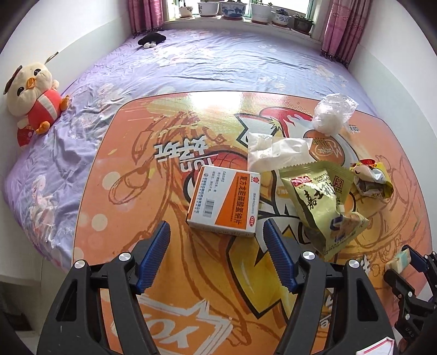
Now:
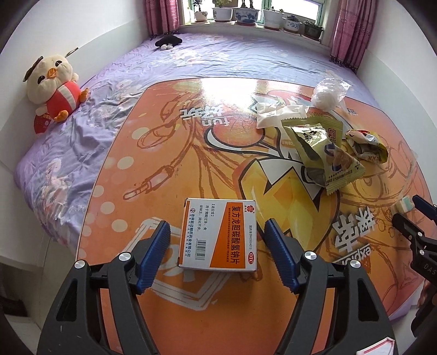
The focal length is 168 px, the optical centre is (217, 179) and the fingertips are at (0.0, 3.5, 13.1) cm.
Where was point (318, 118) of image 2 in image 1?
[324, 163]
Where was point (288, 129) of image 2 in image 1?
[288, 184]
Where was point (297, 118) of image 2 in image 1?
[299, 164]
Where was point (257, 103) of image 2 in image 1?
[248, 131]
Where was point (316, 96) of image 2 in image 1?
[319, 118]
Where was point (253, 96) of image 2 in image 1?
[243, 120]
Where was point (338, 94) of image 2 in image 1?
[343, 116]
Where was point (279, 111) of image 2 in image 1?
[276, 148]
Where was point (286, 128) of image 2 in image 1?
[285, 182]
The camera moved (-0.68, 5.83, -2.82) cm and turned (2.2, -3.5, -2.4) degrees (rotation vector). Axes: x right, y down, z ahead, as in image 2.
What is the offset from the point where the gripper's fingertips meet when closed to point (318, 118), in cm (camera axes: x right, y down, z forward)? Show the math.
Same point in image 1: (324, 163)
Lens distortion: too large to triangulate
Depth by eye ~ 14.2 cm
Right of the camera ~ 10.4 cm
Down from the camera ~ -6.3 cm
From the fingertips = (right, down, depth) - fingertips = (10.4, -6.3, 14.2) - (0.0, 3.5, 13.1) = (10.4, -9.8, 1.1) cm
Would the fingertips close on that exact spot? no
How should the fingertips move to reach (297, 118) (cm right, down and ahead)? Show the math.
Same point in image 1: (299, 164)
Lens distortion: too large to triangulate
Depth by eye ~ 14.9 cm
Right of the camera ~ 8.1 cm
Down from the camera ~ -6.3 cm
From the fingertips = (right, down, depth) - fingertips = (8.1, -6.3, 14.9) - (0.0, 3.5, 13.1) = (8.1, -9.8, 1.8) cm
Would the fingertips close on that exact spot? no
